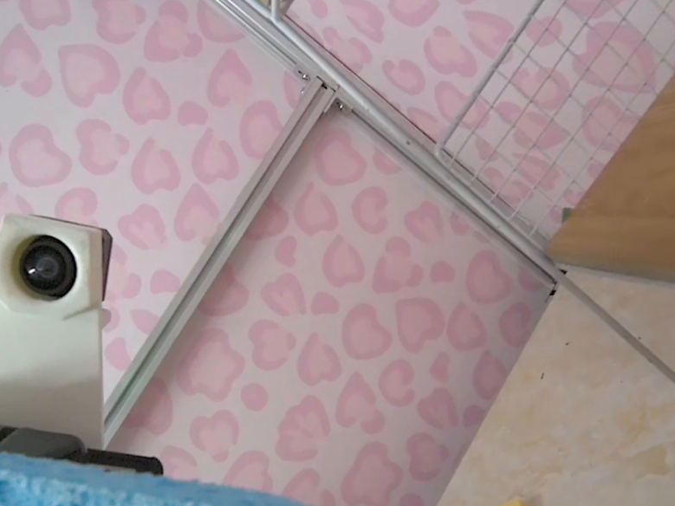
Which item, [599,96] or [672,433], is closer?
[672,433]

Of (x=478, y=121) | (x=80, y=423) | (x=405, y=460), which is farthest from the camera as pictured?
(x=405, y=460)

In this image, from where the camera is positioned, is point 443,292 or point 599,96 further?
point 443,292

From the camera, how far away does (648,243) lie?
0.719 ft

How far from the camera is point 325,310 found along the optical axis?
2.570 ft

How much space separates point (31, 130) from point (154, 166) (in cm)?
15.0

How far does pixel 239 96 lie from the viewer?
787 millimetres

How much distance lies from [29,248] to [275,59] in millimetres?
646

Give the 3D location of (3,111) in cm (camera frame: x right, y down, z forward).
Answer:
(-40.7, -15.7, 71.0)

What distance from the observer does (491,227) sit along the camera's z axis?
2.783ft

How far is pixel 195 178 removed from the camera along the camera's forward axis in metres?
0.759

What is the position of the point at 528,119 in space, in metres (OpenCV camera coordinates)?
(0.205, -0.130, 0.676)

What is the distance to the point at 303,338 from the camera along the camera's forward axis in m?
0.771

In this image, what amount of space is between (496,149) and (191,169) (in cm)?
38.2

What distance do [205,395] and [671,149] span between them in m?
0.608

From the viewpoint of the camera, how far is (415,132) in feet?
2.671

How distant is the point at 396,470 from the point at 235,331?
286 millimetres

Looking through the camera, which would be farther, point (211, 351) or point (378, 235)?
point (378, 235)

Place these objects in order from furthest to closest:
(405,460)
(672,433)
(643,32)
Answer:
(405,460)
(643,32)
(672,433)

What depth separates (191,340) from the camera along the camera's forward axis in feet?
2.405

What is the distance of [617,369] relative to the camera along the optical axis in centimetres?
58.5

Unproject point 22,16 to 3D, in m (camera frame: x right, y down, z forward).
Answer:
(-0.385, -0.264, 0.730)

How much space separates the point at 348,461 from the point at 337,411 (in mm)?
66
